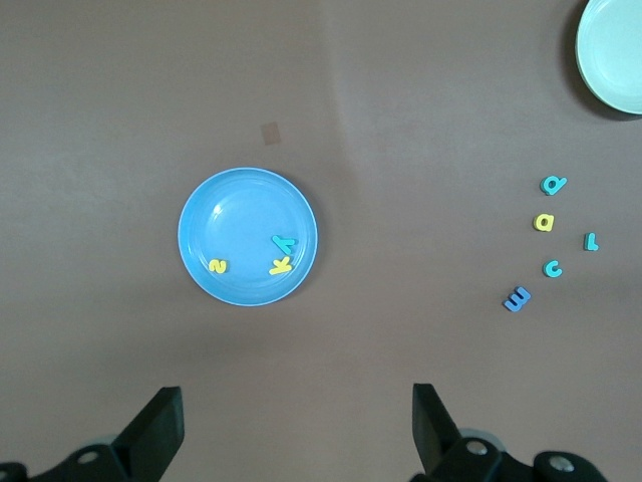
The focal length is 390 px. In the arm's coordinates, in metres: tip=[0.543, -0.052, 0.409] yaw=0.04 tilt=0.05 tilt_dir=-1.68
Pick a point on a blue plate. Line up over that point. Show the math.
Blue plate: pixel (246, 220)
Where the gripper would land: (319, 249)
Gap right in the image ≈ -0.106 m
Gap up in the image ≈ 0.045 m
Image right, in the arm's axes = (cos(yaw), sin(yaw)) = (cos(0.04), sin(0.04)) = (0.999, 0.040)
Image up, in the arm's axes = (-sin(yaw), cos(yaw)) = (-0.040, 0.999)
Move = gap right × image right + gap up × image up = -0.106 × (0.999, 0.040) + 0.045 × (-0.040, 0.999) = (-0.108, 0.041) m
New position = tip + move = (0.543, -0.052) + (-0.108, 0.041) = (0.435, -0.011) m
Distance to move = √((-0.108)² + 0.041²) = 0.116 m
Lined up already (within 0.02 m)? 0.116 ≥ 0.02, so no
